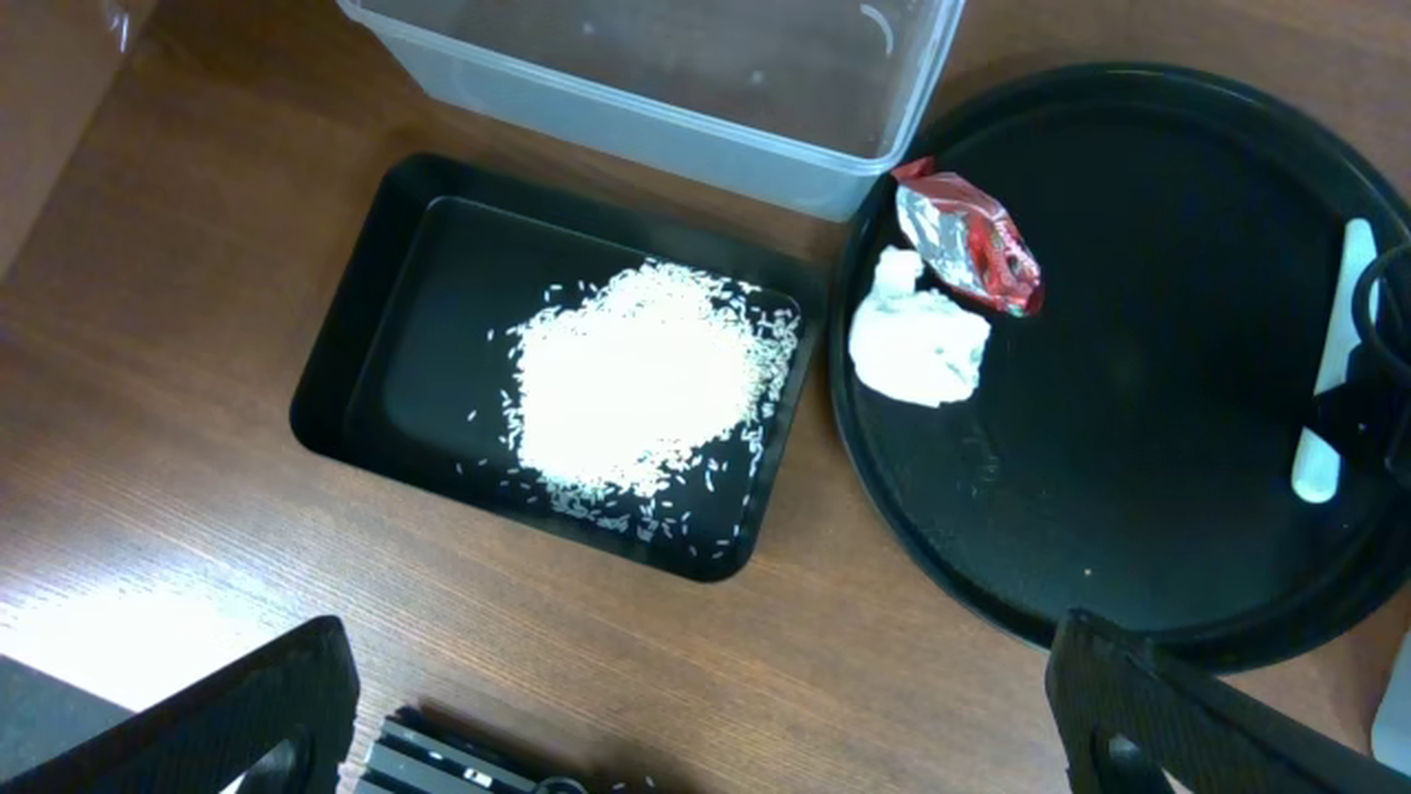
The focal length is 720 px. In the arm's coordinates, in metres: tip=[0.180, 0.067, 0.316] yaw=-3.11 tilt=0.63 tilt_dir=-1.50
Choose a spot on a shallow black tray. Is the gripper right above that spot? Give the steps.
Shallow black tray: pixel (477, 239)
Going straight down, the gripper lands at: (719, 556)
Error right in the picture ≈ -0.154 m
Error up in the picture ≈ 0.192 m
Picture right, in the arm's axes = (cos(yaw), sin(yaw)) = (cos(-3.11), sin(-3.11)) = (-1.000, -0.032)
Picture up, in the arm's axes = (-sin(yaw), cos(yaw)) = (0.032, -1.000)
Move = error right · picture right + error up · picture up = -0.154 · (-1.000, -0.032) + 0.192 · (0.032, -1.000) = (0.160, -0.187) m
Goal = tip + move = (0.180, 0.067) + (0.160, -0.187) = (0.340, -0.120) m
Length of the move = √(0.160² + (-0.187)²) = 0.246 m
Lined up (within 0.02 m)? 0.246 ≥ 0.02, so no
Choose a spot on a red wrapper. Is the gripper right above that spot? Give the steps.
Red wrapper: pixel (957, 223)
Going straight down, the gripper lands at: (719, 556)
Error right in the picture ≈ 0.135 m
Error up in the picture ≈ 0.188 m
Picture right, in the arm's axes = (cos(yaw), sin(yaw)) = (cos(-3.11), sin(-3.11)) = (-1.000, -0.032)
Picture up, in the arm's axes = (-sin(yaw), cos(yaw)) = (0.032, -1.000)
Move = error right · picture right + error up · picture up = 0.135 · (-1.000, -0.032) + 0.188 · (0.032, -1.000) = (-0.129, -0.192) m
Goal = tip + move = (0.180, 0.067) + (-0.129, -0.192) = (0.051, -0.125) m
Length of the move = √((-0.129)² + (-0.192)²) = 0.231 m
Lined up (within 0.02 m)? 0.231 ≥ 0.02, so no
